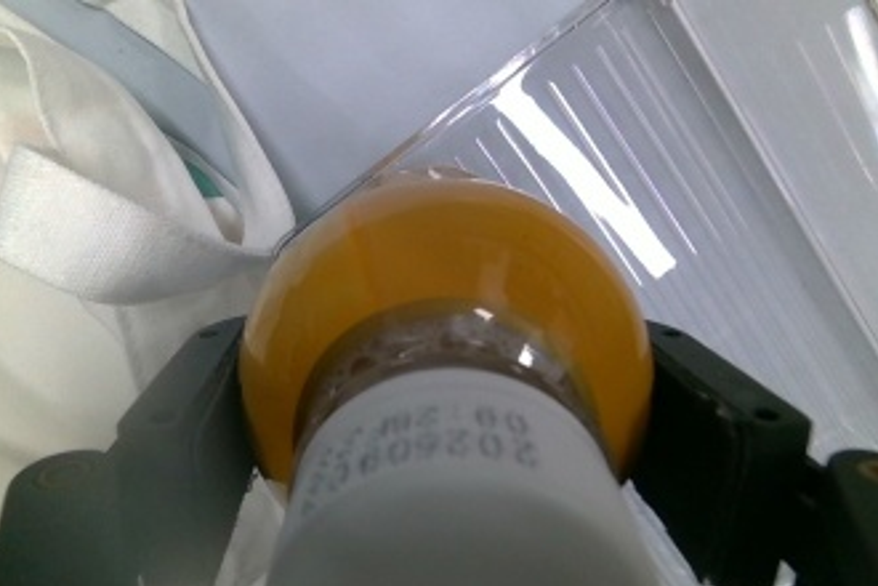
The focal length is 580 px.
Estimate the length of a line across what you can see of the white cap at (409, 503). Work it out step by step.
Real size ≈ 3.3 cm
Opposite edges: (291, 503), (623, 503)
Apparent size = 623 - 291 = 332 px
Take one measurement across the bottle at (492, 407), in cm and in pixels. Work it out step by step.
Real size ≈ 5.8 cm
Opposite edges: (251, 420), (646, 400)
Apparent size = √((646 - 251)² + (420 - 400)²) = 396 px
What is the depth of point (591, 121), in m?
0.214
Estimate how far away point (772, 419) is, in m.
0.072
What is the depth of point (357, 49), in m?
0.214
